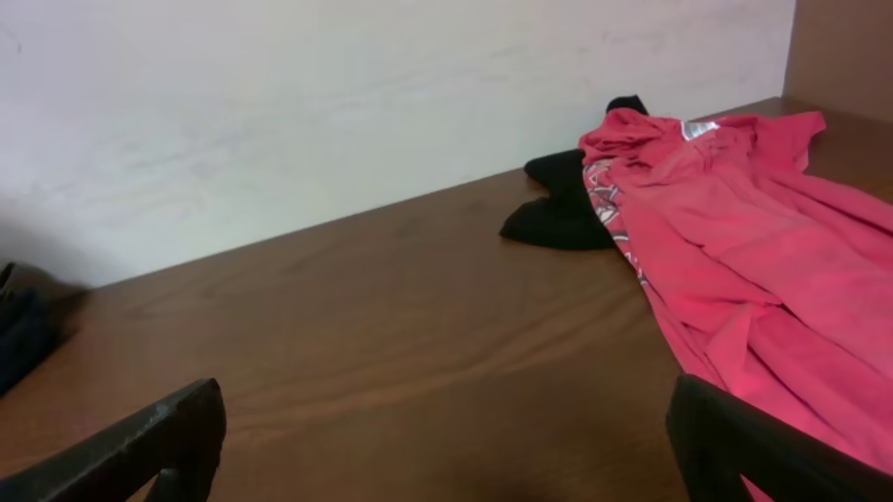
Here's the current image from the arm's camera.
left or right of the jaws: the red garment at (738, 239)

Right, that's it.

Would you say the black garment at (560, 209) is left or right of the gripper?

Easy: right.

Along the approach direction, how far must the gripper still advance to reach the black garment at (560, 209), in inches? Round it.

15 in along the approach axis.

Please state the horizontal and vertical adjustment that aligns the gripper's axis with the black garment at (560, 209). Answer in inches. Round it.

The gripper should go 5 in to the right and 3 in down.

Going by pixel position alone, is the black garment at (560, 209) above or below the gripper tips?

In the image, the black garment at (560, 209) is above the gripper tips.

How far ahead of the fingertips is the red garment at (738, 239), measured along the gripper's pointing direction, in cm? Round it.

About 25 cm, forward only.

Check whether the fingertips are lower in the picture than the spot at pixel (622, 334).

Yes.

